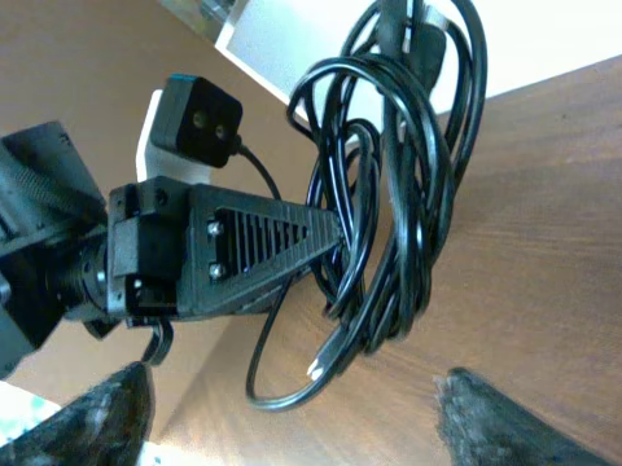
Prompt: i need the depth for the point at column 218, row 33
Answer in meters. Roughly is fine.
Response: about 0.94 meters

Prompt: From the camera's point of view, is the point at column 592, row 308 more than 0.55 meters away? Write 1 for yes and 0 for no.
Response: 0

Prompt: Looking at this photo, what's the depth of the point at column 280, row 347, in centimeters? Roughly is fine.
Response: about 70 centimeters

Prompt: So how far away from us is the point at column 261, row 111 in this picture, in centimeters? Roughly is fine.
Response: about 99 centimeters

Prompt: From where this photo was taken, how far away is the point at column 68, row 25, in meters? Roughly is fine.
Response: about 0.82 meters

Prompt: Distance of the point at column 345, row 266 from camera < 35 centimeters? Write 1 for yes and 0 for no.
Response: 1

